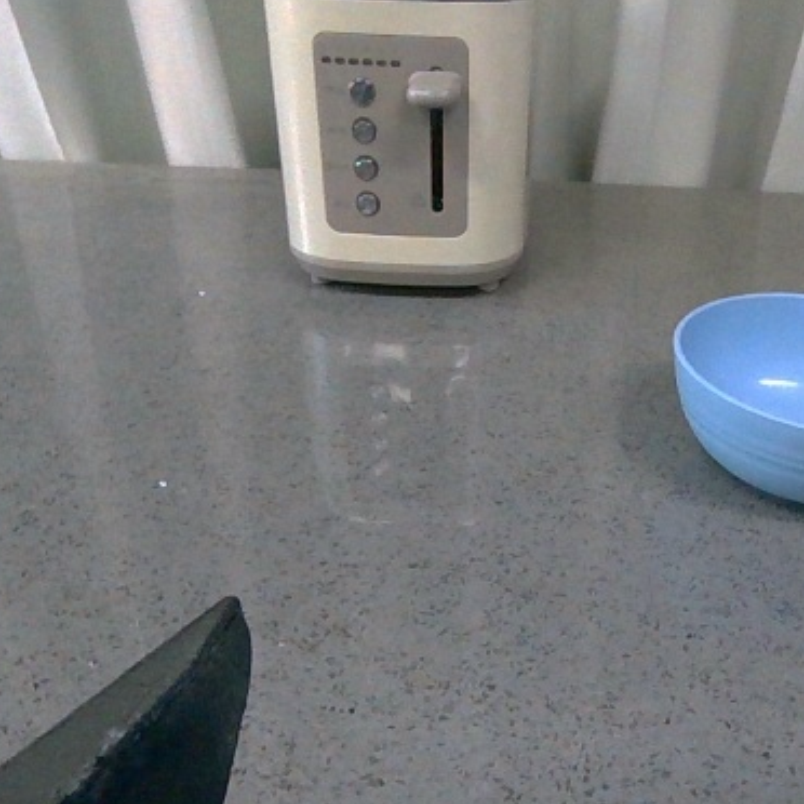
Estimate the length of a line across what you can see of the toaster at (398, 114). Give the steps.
Real size ≈ 14.4 cm
Edges: (276, 112), (527, 118)
Size in pixels = √((527 - 276)² + (118 - 112)²) = 251 px
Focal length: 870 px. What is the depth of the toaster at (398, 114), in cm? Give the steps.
Depth = focal length · real size / size in pixels = 870 · 14.4 / 251 = 49.9 cm
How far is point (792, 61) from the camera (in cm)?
73.3
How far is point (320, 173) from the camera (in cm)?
50.5
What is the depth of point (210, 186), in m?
0.757
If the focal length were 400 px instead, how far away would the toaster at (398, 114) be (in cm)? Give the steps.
Depth = focal length · real size / size in pixels = 400 · 14.4 / 251 = 22.9 cm
